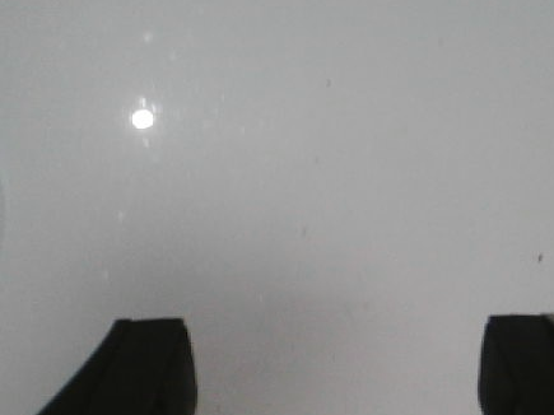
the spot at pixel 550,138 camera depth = 42.7 cm
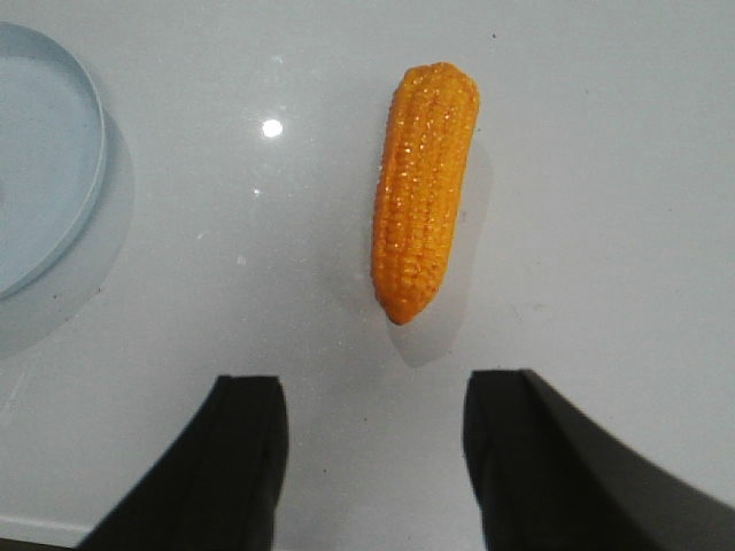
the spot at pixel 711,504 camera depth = 7.0 cm
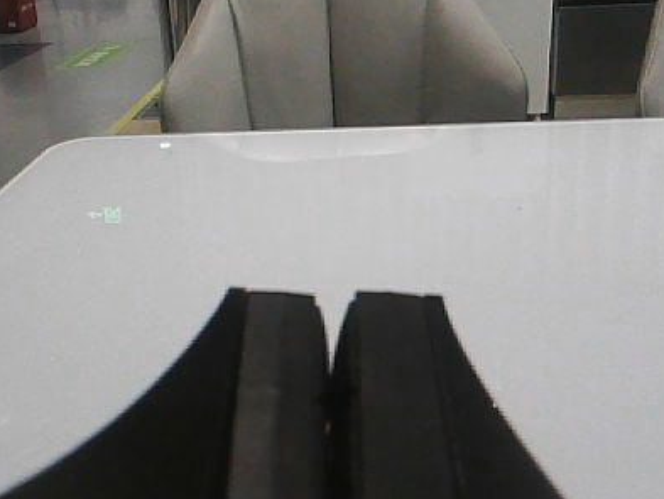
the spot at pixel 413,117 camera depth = 113.9 cm
